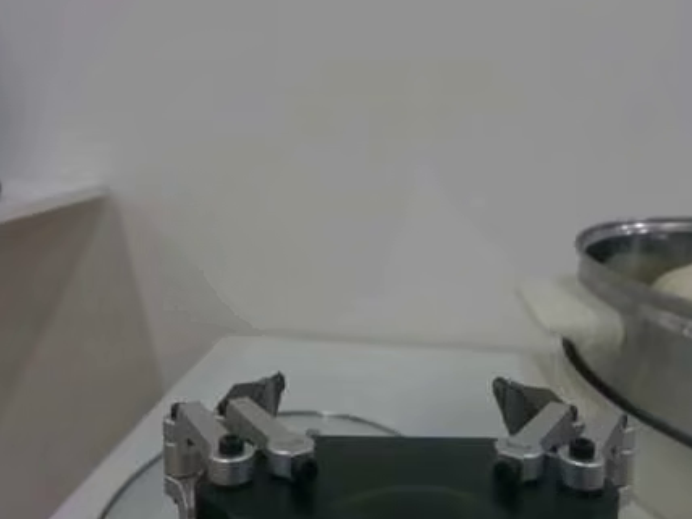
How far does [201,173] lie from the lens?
0.711 metres

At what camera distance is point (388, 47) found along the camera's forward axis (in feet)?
2.078

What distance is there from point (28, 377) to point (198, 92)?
1.700 ft

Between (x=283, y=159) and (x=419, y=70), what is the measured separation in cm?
20.0

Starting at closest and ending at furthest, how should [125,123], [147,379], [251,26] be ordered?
[251,26] → [125,123] → [147,379]

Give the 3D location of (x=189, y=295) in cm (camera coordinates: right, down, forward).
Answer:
(-21.6, 5.0, 75.3)

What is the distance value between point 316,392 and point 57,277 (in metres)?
0.451

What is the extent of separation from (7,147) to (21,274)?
0.593ft

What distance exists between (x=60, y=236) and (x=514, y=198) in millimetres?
626

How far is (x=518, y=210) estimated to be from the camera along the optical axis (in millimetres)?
645

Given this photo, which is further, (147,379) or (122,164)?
(147,379)

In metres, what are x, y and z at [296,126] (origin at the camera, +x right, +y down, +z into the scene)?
(-0.061, -0.166, 0.674)

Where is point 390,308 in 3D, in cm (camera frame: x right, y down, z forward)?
(5.9, 6.4, 70.0)

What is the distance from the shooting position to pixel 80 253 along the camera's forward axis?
30.38 inches

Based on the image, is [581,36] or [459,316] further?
[459,316]

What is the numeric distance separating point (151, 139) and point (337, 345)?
36.4 centimetres

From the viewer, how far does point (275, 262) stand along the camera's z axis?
2.352ft

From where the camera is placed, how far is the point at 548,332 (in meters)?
0.297

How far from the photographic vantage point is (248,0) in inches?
25.72

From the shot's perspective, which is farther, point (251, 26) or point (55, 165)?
point (55, 165)

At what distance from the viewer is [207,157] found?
27.74 inches

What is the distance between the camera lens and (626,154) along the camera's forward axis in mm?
609

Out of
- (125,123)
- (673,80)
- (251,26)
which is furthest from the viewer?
(125,123)
